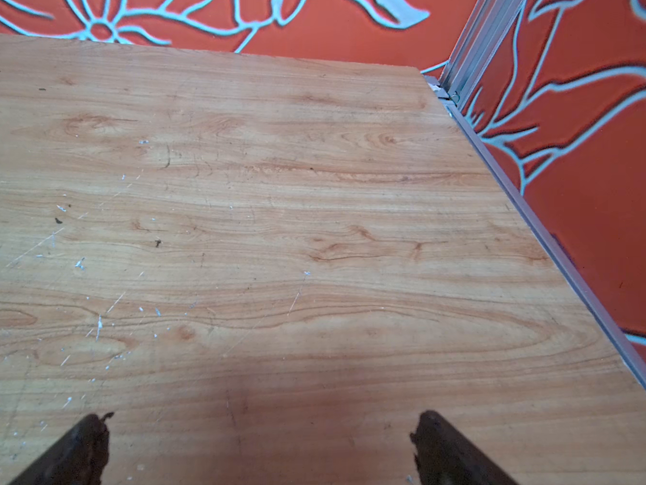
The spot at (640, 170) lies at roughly 31.3 cm from the camera.
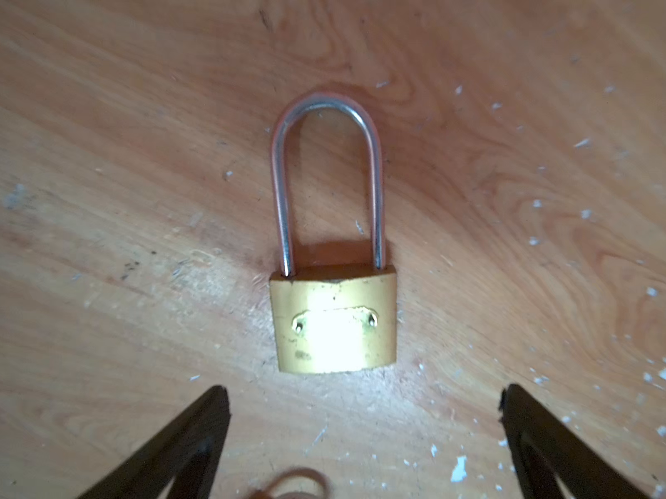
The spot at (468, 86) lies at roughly 11.3 cm from the camera.
